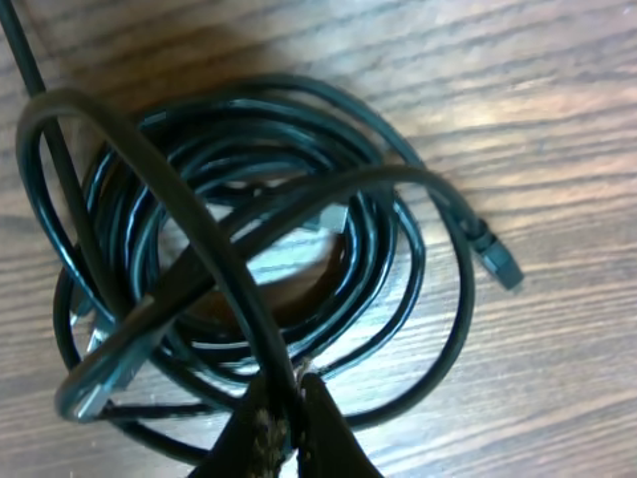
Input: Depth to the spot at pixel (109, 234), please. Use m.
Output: Approximately 0.124 meters.
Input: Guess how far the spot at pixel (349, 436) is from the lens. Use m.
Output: Estimated at 0.065 meters.
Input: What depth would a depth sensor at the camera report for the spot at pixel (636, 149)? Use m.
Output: It's roughly 0.155 meters from the lens.
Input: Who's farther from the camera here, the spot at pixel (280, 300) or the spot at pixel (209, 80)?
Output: I think the spot at pixel (280, 300).
